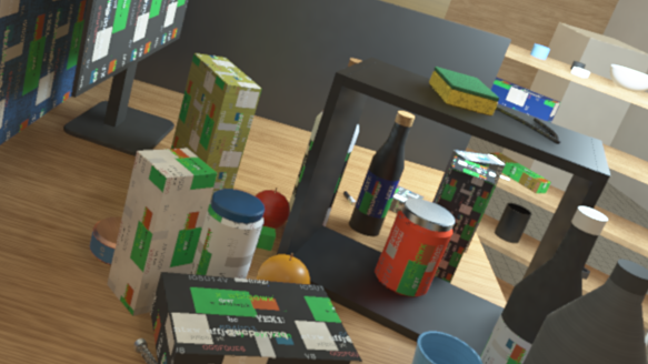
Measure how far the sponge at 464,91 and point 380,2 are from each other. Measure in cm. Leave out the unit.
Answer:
69.8
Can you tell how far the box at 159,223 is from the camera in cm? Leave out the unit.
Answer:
75.8
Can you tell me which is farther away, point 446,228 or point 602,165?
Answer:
point 446,228
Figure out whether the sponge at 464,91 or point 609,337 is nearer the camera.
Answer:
point 609,337
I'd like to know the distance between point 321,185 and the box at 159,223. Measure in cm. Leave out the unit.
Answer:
32.8
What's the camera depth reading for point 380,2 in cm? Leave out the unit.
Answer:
152.9
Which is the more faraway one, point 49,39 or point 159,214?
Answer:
point 49,39
